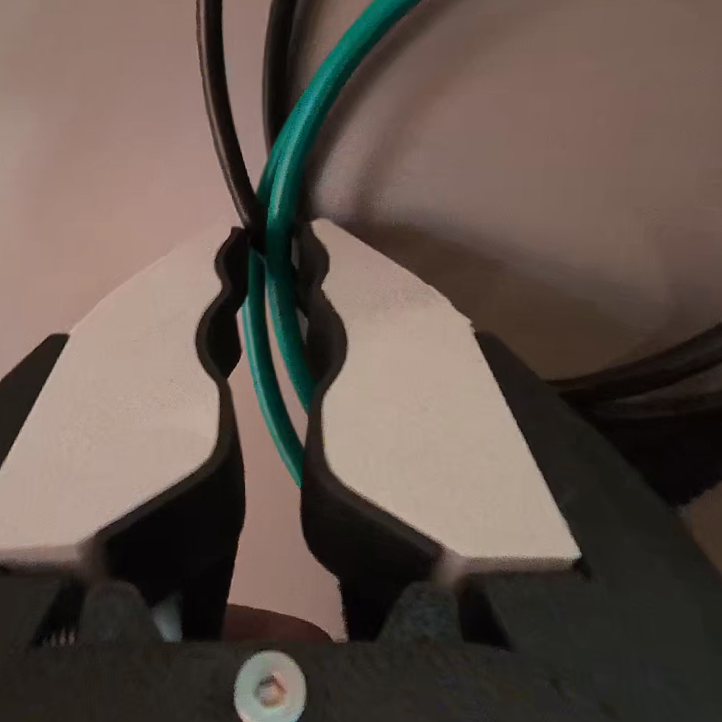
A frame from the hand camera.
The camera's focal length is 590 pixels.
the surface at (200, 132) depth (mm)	151
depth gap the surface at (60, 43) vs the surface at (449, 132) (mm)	29
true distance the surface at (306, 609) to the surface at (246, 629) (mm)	19
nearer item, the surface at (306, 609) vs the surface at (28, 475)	surface at (28, 475)
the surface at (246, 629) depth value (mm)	176
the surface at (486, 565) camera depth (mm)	68
